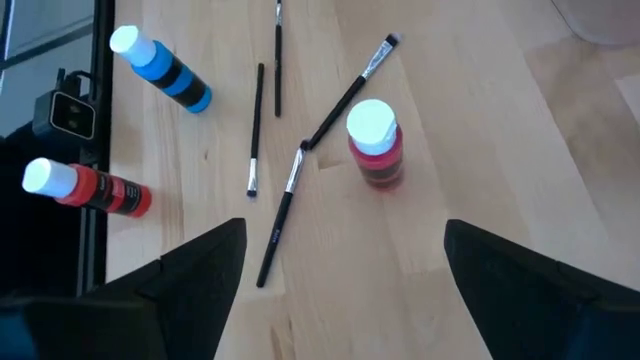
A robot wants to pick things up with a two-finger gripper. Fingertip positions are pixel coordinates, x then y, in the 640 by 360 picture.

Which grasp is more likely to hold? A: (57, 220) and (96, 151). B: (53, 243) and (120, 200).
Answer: A

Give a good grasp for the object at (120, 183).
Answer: [[64, 217], [89, 155]]

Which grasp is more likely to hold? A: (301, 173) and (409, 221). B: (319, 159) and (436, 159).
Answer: B

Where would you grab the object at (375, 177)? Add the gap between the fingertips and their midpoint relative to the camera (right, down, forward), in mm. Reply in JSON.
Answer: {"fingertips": [[334, 156], [419, 131]], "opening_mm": 55, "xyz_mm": [37, -22, 207]}

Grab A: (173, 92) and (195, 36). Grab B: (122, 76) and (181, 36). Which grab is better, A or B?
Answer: B

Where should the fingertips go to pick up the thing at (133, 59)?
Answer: [[133, 86], [173, 38]]

